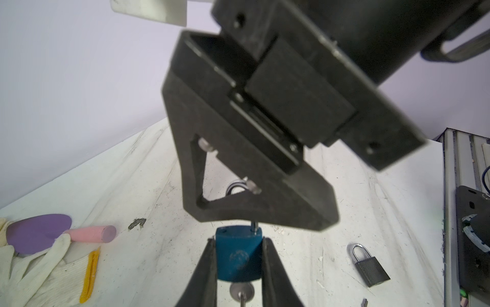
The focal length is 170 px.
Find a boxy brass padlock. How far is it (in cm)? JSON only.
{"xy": [371, 271], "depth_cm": 24.7}
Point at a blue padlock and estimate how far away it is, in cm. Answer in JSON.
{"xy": [239, 242], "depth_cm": 8.6}
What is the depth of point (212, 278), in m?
0.07
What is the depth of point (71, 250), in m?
0.30
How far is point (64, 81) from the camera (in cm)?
39.1
